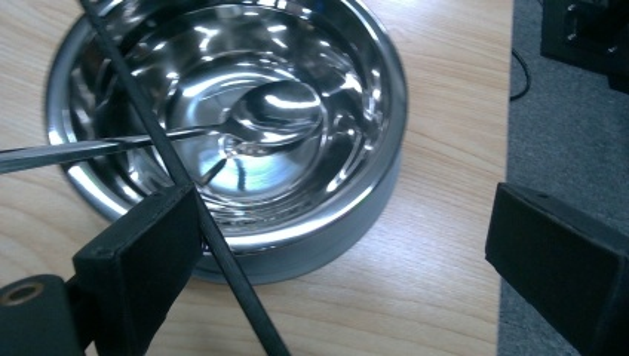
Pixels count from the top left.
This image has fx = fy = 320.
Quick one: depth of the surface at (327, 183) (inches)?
Estimated at 5.4 inches.
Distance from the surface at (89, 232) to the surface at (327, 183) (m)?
My estimate is 0.112 meters.
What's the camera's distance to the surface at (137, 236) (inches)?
Approximately 2.4 inches.
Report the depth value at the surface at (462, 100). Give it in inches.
7.7 inches or so.
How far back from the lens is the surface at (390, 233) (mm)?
162 millimeters.
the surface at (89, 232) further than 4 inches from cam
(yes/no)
Yes
